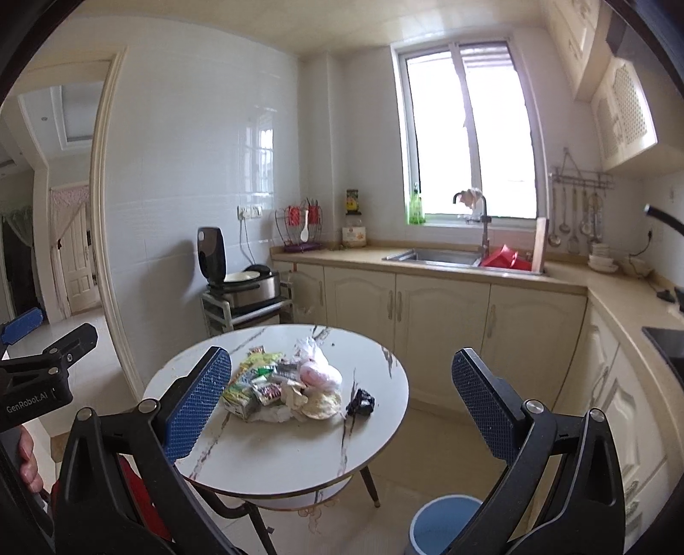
measured depth of the surface at x=242, y=130 = 1.31 m
measured depth of the surface at x=224, y=432 = 0.33 m
measured depth of the surface at x=311, y=98 = 1.58 m
measured depth of the surface at x=324, y=470 = 0.27 m
measured depth of the surface at x=384, y=204 = 1.67 m
measured depth of the surface at x=480, y=253 = 1.29 m
